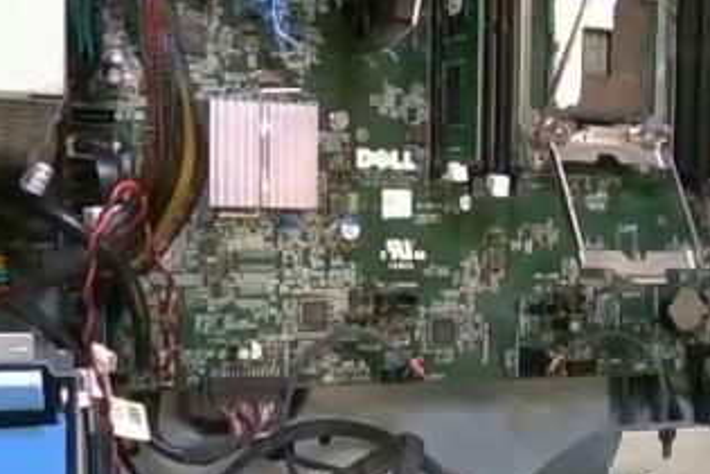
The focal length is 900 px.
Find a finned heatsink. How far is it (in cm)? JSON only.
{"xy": [260, 141], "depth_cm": 34.3}
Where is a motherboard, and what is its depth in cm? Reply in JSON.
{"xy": [485, 181], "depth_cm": 36.1}
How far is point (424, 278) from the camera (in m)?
0.376
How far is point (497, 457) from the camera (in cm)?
40.5
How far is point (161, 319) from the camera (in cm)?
34.2
